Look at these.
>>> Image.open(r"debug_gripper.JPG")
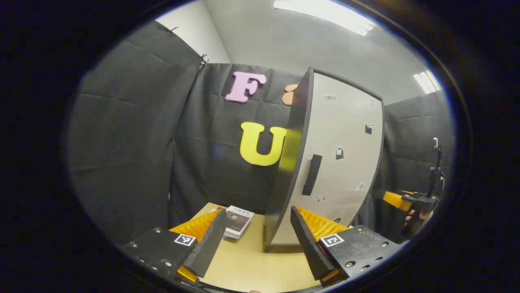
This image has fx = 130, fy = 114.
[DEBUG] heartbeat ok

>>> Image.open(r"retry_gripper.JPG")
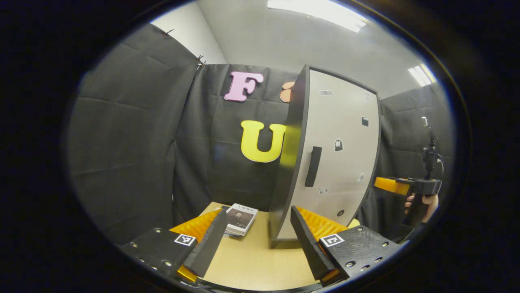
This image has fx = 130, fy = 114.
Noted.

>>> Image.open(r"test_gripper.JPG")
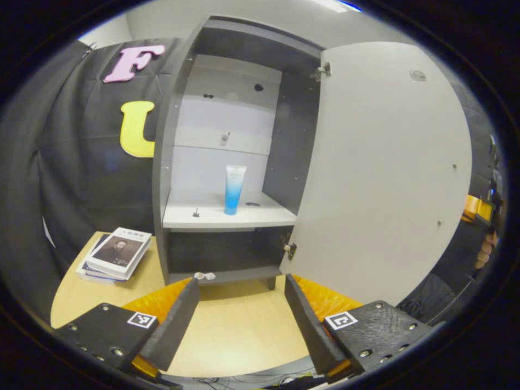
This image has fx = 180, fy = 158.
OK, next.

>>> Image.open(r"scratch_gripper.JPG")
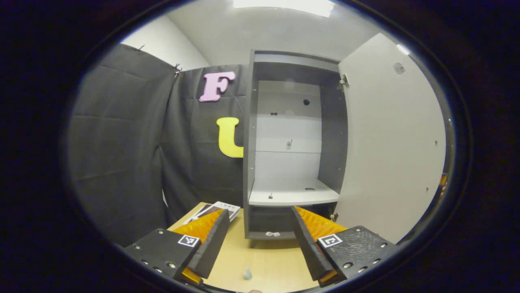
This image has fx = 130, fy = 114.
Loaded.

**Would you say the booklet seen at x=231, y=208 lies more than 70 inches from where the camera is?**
no

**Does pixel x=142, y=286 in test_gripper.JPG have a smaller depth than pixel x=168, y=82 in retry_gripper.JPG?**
yes

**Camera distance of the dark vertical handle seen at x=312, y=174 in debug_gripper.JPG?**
14.7 inches

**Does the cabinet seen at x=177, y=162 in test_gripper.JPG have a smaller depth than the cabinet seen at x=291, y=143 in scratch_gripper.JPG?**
yes

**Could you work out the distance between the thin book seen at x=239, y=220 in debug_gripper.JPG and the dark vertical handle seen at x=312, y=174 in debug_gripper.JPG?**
21.5 inches

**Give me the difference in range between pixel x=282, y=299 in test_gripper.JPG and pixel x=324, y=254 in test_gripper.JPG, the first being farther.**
6.0 inches

